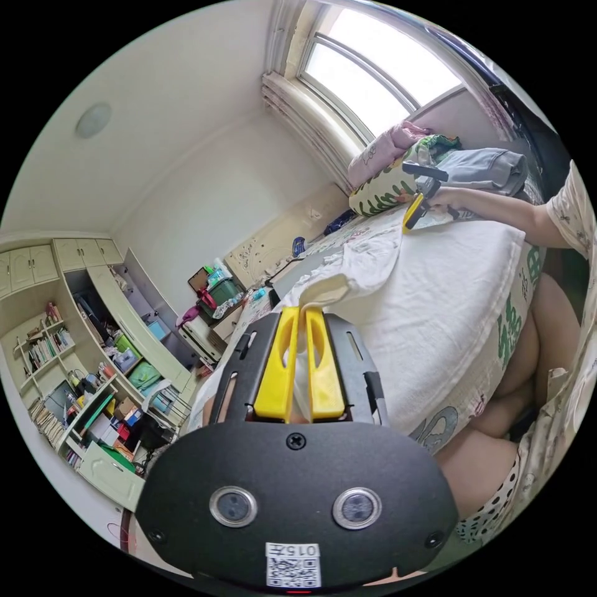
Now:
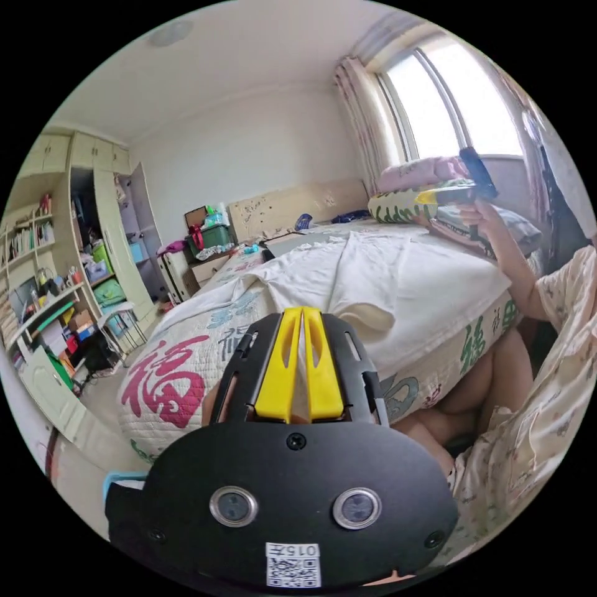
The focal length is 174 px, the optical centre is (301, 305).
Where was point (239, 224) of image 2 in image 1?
[241, 272]
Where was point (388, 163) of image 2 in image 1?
[350, 157]
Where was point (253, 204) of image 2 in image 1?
[246, 248]
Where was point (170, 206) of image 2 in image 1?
[173, 279]
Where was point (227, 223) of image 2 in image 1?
[230, 275]
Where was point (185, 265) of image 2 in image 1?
[206, 327]
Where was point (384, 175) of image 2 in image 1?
[351, 169]
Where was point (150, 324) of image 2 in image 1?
[193, 392]
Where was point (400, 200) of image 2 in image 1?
[377, 187]
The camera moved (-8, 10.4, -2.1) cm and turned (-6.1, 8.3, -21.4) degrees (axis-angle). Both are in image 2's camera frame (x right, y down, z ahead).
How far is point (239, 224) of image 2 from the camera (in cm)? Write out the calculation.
Match in image 1: (241, 272)
Lens distortion: too large to triangulate
Depth ≈ 338.3 cm
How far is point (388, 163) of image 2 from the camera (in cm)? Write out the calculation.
Match in image 1: (350, 157)
Lens distortion: too large to triangulate
Depth ≈ 234.5 cm
